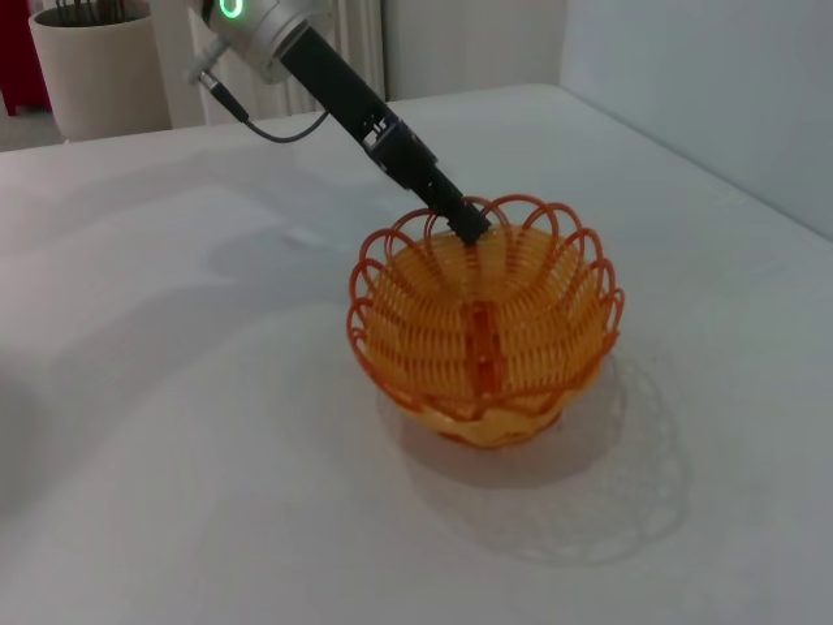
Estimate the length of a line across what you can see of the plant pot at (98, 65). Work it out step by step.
True size: about 25.3 cm
Edges: (44, 77), (158, 56)
Size in pixels = sqrt((158 - 44)^2 + (77 - 56)^2) = 116 px
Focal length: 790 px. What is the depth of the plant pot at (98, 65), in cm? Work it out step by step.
Distance = focal length * true size / size in pixels = 790 * 25.3 / 116 = 172.3 cm
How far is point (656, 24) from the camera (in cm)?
66.0
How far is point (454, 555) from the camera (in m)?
0.306
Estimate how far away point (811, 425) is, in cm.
36.8
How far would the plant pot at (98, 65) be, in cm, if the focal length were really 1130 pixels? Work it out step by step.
Distance = focal length * true size / size in pixels = 1130 * 25.3 / 116 = 246.5 cm
